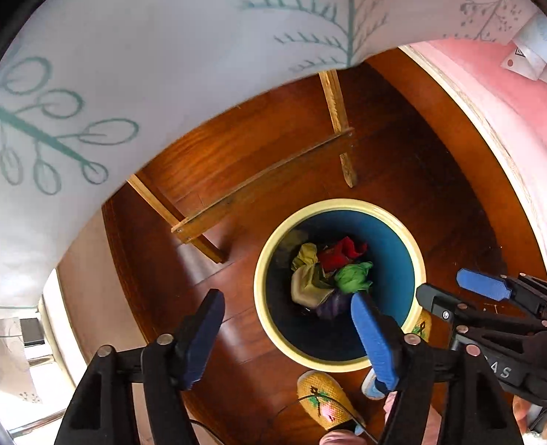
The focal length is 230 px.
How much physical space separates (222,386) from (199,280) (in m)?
0.311

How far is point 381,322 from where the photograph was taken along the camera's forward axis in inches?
3.16

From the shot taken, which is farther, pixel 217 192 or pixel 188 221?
pixel 217 192

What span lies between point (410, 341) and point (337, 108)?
0.423m

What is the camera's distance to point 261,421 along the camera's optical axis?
465mm

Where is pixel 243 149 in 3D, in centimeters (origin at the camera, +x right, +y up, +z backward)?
(-8.8, 21.1, -63.2)

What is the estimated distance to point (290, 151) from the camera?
0.609m

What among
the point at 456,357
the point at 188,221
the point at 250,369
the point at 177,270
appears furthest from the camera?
the point at 177,270

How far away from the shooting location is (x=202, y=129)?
670mm

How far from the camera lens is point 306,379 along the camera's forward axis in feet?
1.481

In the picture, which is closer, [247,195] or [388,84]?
[247,195]

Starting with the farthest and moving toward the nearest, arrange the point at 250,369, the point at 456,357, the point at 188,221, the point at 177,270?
the point at 177,270, the point at 250,369, the point at 188,221, the point at 456,357

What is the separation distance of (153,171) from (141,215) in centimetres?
15.3

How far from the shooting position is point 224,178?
0.621 metres

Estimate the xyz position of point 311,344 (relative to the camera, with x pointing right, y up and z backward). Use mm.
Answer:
(57, -188, -312)

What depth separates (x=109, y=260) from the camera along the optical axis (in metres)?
0.538

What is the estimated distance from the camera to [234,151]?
635 mm

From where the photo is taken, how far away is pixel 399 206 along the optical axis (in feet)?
1.710

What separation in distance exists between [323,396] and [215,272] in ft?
1.360

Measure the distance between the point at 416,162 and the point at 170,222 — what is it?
0.638 metres

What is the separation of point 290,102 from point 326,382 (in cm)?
80.1

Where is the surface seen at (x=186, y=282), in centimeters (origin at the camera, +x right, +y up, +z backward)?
(-24.2, -16.2, -57.3)

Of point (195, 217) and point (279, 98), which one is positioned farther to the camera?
point (279, 98)
